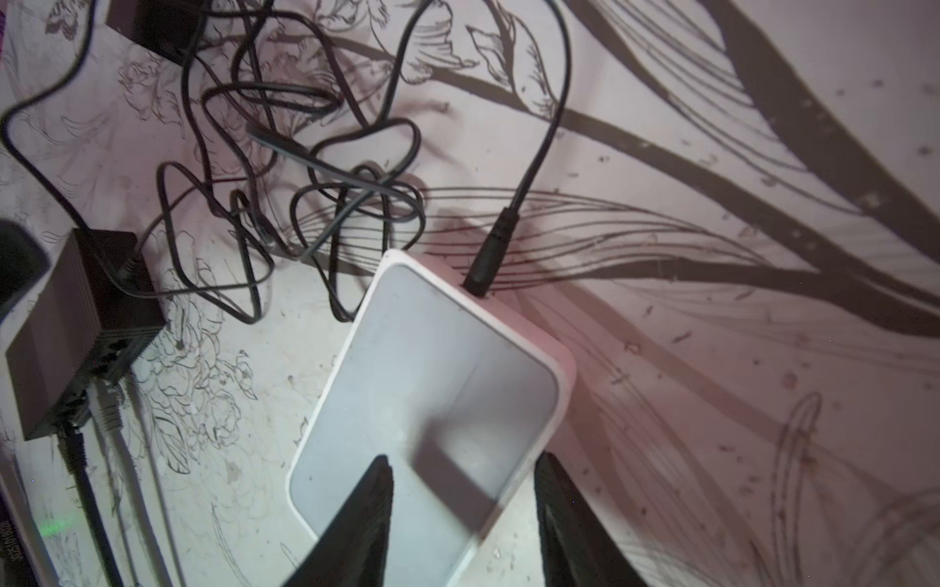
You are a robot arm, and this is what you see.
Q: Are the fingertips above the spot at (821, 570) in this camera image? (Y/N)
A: Y.
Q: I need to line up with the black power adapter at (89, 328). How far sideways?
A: Left by 20.2 cm.
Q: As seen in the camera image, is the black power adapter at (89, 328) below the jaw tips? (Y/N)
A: N.
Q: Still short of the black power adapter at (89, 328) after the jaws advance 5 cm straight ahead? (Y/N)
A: Y.
